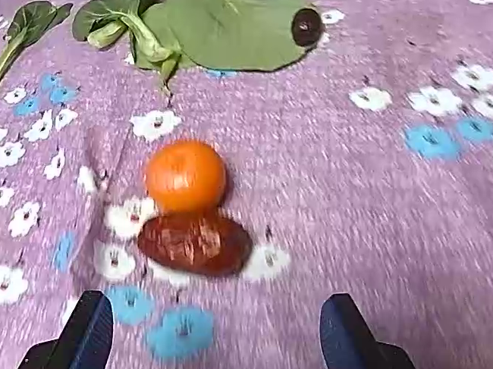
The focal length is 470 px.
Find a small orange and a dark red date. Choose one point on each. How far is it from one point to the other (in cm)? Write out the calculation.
Small orange: pixel (184, 175), depth ≈ 19.0 cm
Dark red date: pixel (210, 244), depth ≈ 17.0 cm
Difference across the image ≈ 2.8 cm
Depth difference = 19.0 - 17.0 = 2.0 cm
Distance = √(difference across the image² + depth difference²) = √(2.8² + 2.0²) = 3.4 cm
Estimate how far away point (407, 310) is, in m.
0.153
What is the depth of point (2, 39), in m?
0.401
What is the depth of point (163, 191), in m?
0.191
